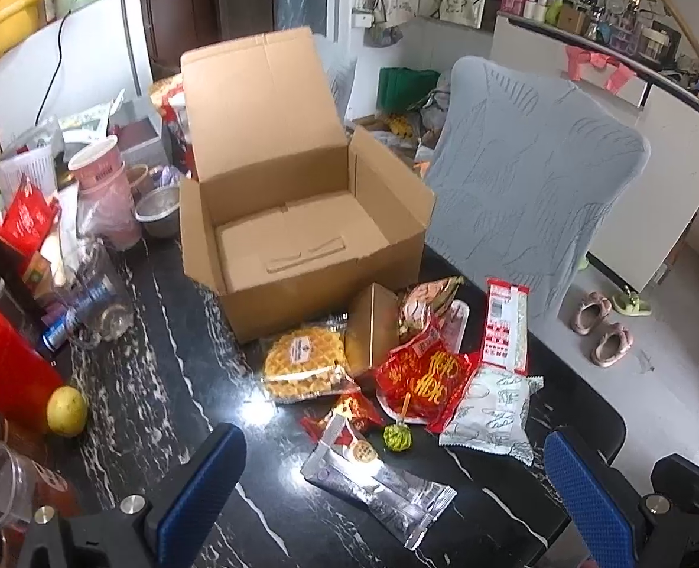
Distance (the surface at (x=261, y=363), the surface at (x=439, y=58))	230 centimeters
the surface at (x=273, y=164) or the surface at (x=439, y=58) farther away	the surface at (x=439, y=58)
depth at the surface at (x=208, y=412)	35 centimeters
measured distance the surface at (x=273, y=164) to the surface at (x=659, y=354)	166 centimeters
farther item, the surface at (x=324, y=158) vs the surface at (x=261, y=363)	the surface at (x=324, y=158)
